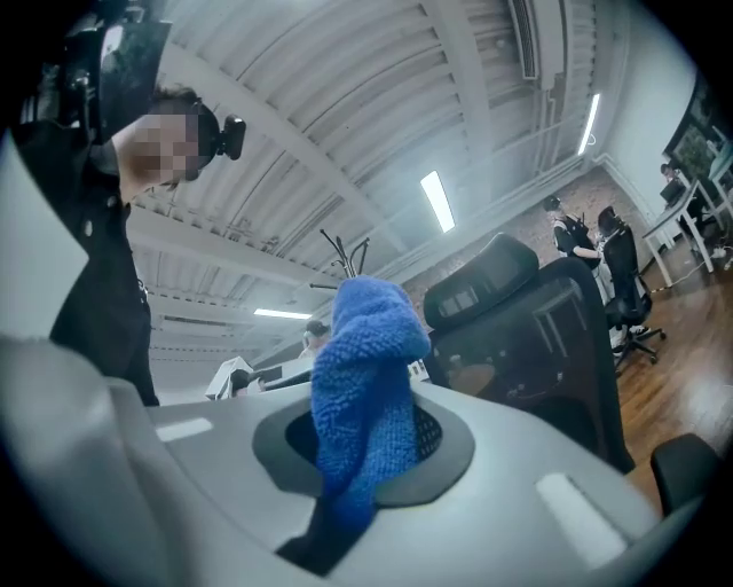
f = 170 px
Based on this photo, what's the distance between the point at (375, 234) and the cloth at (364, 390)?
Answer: 2.64 m
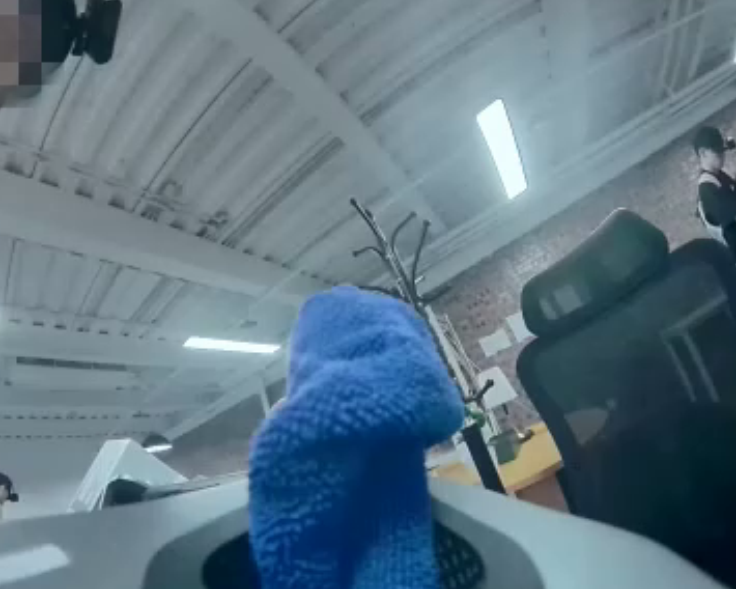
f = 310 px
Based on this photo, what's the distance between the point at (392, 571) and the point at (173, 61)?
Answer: 2.00 m
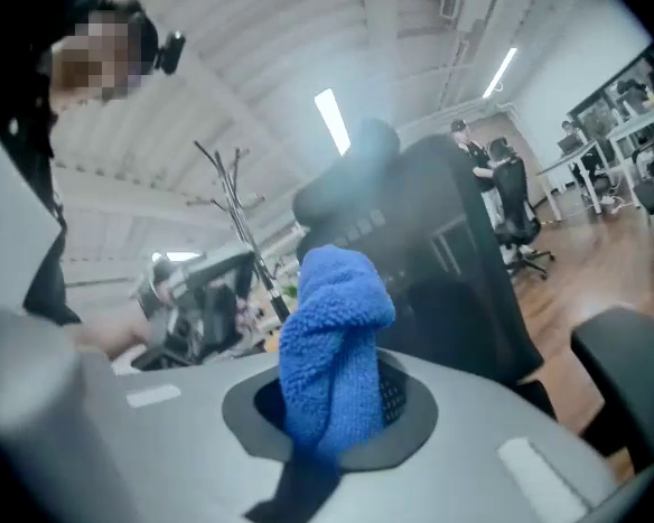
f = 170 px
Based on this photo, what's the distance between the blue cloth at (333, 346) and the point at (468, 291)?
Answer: 0.30 m
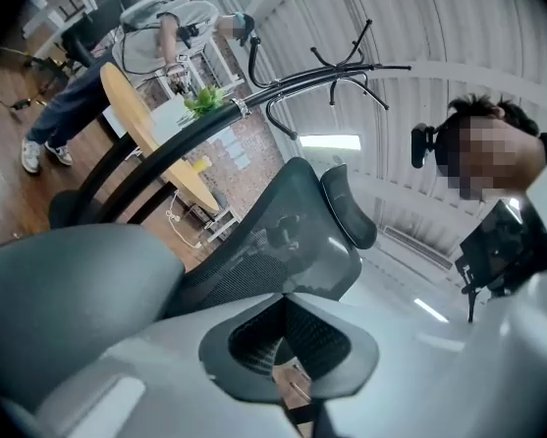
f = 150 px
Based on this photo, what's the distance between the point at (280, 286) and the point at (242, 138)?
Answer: 2.91 m
